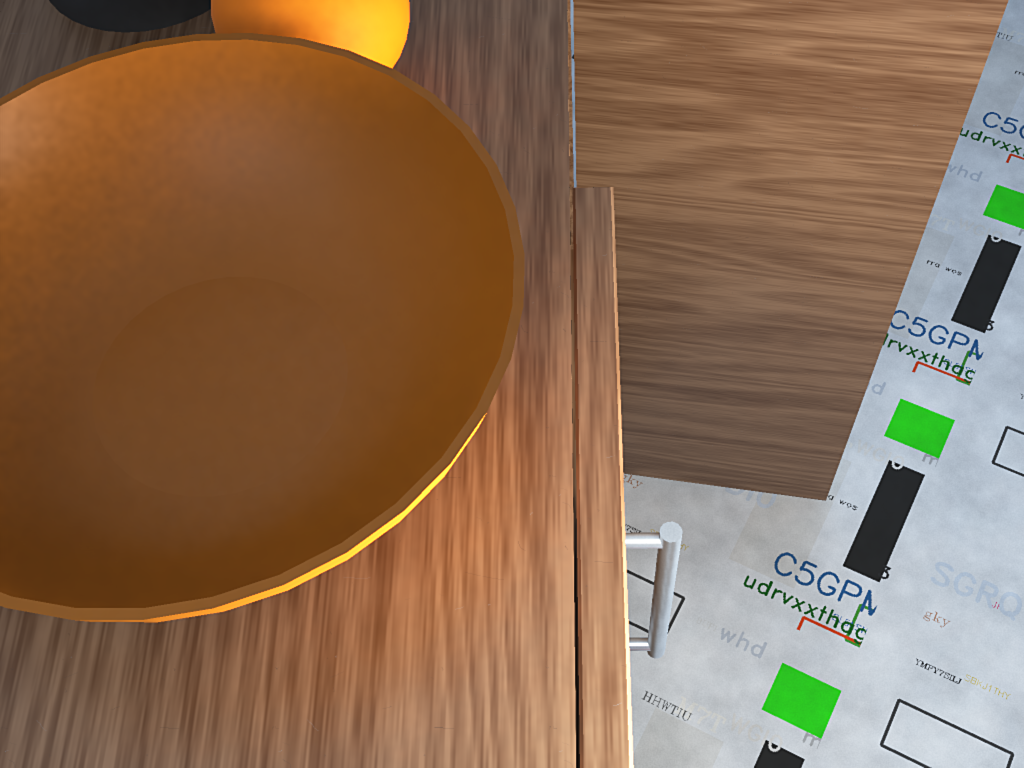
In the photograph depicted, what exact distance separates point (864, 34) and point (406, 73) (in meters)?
0.26

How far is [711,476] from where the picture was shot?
1033mm

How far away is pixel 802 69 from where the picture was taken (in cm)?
63.8

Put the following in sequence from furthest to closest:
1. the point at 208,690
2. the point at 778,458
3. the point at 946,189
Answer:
1. the point at 946,189
2. the point at 778,458
3. the point at 208,690

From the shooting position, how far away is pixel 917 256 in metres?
1.16

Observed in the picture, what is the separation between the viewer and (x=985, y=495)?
40.62 inches

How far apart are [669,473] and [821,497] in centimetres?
12.5

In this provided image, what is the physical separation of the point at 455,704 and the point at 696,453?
2.243 ft

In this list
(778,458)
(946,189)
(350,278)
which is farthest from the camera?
(946,189)

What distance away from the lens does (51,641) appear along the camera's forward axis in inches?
14.03

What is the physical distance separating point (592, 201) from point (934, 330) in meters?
0.77

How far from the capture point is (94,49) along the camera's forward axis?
0.48 m

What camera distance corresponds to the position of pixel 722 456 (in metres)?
1.00

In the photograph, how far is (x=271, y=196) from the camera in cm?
41.8

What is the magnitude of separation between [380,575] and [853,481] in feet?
2.48

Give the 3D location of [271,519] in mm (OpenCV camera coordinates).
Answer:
(-70, 39, 366)

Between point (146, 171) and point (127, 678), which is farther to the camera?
point (146, 171)

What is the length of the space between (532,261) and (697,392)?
1.728 ft

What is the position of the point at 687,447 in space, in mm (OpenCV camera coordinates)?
(139, 50, 998)

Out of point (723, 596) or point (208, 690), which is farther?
point (723, 596)

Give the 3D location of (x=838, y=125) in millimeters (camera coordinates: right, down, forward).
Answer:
(173, -137, 667)

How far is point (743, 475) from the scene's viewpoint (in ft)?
3.35
